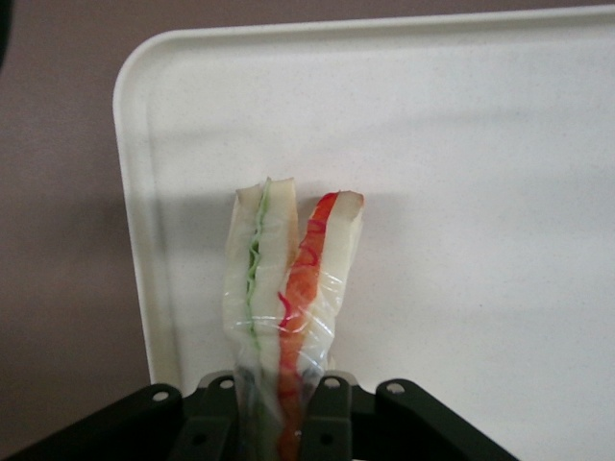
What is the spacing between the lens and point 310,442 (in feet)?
0.282

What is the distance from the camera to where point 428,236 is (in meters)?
0.188

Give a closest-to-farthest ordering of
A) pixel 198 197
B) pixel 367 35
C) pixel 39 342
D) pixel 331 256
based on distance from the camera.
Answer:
pixel 331 256 → pixel 367 35 → pixel 198 197 → pixel 39 342

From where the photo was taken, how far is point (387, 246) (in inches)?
7.46

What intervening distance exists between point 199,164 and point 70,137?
67 mm

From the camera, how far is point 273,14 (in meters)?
0.173

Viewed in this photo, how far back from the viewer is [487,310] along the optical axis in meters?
0.194

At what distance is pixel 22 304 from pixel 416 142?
0.227 meters

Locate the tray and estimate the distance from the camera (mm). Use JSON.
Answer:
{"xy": [480, 192], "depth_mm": 183}

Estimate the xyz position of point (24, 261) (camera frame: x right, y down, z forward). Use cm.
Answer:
(-15.4, 1.4, 19.9)

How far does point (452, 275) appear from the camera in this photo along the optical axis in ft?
0.628

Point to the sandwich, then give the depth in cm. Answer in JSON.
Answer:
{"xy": [288, 279], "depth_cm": 13.4}

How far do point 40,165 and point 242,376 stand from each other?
15.6 cm

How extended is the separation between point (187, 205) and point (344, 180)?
8.0cm

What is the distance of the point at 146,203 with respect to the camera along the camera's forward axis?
7.35 inches

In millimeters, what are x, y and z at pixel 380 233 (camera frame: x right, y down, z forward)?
(35, -1, 188)

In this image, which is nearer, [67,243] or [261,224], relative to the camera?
[261,224]

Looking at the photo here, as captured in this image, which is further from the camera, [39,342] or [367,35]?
[39,342]

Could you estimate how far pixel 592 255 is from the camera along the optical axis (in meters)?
0.188
